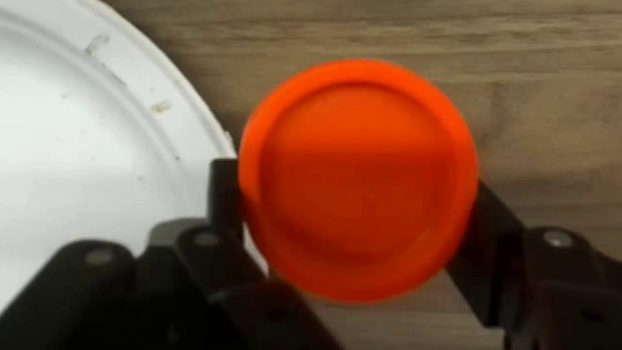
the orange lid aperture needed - 51 mm
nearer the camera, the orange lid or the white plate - the orange lid
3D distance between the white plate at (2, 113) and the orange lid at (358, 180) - 129 mm
